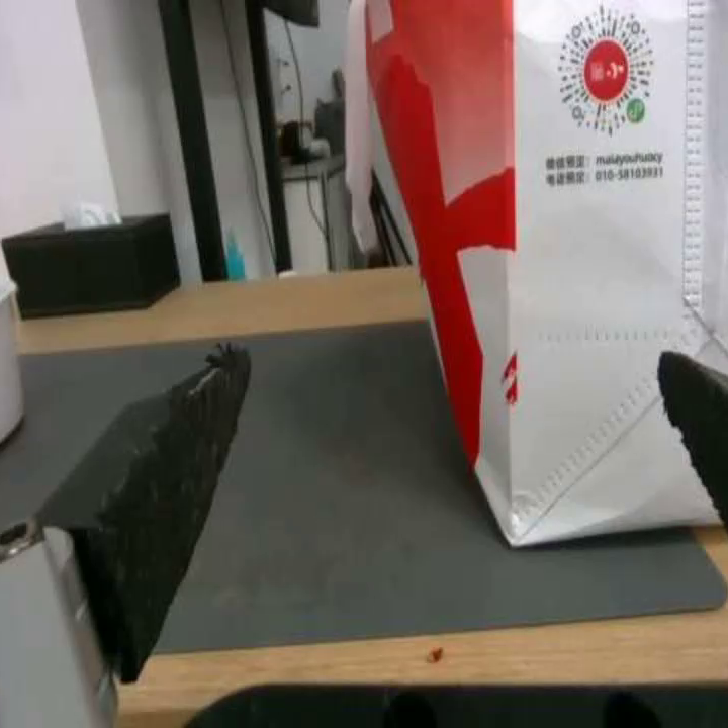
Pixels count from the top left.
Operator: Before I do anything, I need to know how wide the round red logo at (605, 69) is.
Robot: around 2.1 cm
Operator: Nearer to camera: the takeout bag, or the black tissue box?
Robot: the takeout bag
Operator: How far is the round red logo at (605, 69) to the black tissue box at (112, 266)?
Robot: around 73.7 cm
